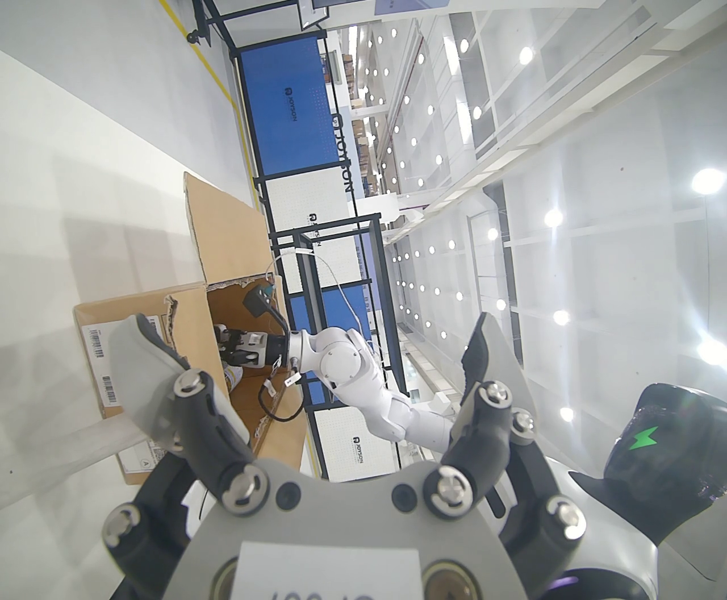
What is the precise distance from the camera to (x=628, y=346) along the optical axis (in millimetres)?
3479

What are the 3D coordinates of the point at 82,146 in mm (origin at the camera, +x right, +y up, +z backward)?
(-351, 210, -330)

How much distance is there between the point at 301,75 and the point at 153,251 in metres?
3.75

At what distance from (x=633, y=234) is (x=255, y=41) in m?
5.24

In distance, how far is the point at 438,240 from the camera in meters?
6.54

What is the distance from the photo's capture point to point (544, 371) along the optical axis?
4641mm

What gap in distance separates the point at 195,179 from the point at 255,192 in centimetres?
332.7

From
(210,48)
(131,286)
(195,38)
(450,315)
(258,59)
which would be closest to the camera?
(131,286)

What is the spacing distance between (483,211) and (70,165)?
599.7 cm

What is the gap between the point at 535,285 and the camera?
4.56 m

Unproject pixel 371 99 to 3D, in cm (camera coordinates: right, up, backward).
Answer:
(53.3, 459.5, -591.9)

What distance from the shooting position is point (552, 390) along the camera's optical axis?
4549mm

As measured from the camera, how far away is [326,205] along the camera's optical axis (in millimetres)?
3289

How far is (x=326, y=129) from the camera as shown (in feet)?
10.45

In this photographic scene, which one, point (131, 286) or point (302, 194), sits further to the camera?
point (302, 194)

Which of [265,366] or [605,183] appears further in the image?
[605,183]

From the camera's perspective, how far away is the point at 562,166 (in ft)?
12.71

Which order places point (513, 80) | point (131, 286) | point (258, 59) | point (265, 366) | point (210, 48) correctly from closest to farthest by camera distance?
point (131, 286) → point (265, 366) → point (210, 48) → point (258, 59) → point (513, 80)

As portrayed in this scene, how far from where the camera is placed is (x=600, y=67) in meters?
2.76

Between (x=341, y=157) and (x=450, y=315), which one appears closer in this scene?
(x=341, y=157)

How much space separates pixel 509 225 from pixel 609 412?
3343 millimetres

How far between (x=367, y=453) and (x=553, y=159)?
5096 mm

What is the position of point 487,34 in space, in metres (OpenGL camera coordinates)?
(2.111, 4.081, -3.778)
